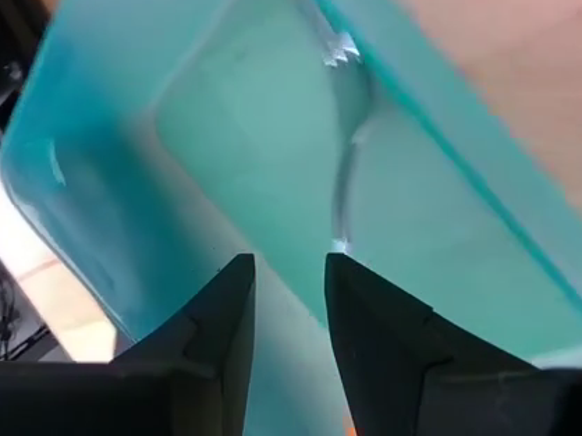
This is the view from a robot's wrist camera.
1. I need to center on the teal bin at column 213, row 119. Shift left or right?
left
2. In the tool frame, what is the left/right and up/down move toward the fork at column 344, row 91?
right: 2.3 centimetres / up: 3.6 centimetres
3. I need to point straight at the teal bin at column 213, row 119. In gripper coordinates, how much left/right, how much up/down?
left: 2.3 centimetres / up: 2.1 centimetres
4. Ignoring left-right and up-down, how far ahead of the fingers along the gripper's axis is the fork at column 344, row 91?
roughly 5.9 centimetres
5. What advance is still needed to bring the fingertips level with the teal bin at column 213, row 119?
roughly 8.3 centimetres
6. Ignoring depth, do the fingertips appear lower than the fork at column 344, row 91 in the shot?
yes
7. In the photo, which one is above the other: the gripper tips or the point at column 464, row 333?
the gripper tips
